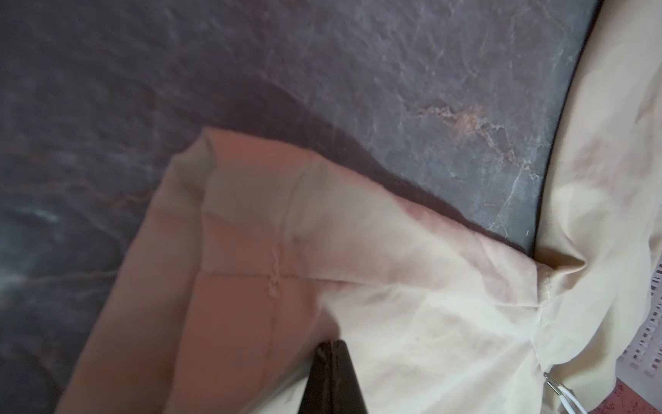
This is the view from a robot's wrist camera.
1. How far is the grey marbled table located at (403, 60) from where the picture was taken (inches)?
The camera is 3.3 inches from the grey marbled table located at (403, 60).
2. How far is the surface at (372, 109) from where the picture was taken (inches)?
The camera is 3.2 inches from the surface at (372, 109).
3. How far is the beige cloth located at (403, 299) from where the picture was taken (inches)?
The camera is 4.2 inches from the beige cloth located at (403, 299).
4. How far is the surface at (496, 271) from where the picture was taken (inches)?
The camera is 5.8 inches from the surface at (496, 271).
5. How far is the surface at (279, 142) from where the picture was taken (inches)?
The camera is 2.7 inches from the surface at (279, 142).
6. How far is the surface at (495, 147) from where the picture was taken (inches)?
The camera is 4.9 inches from the surface at (495, 147).
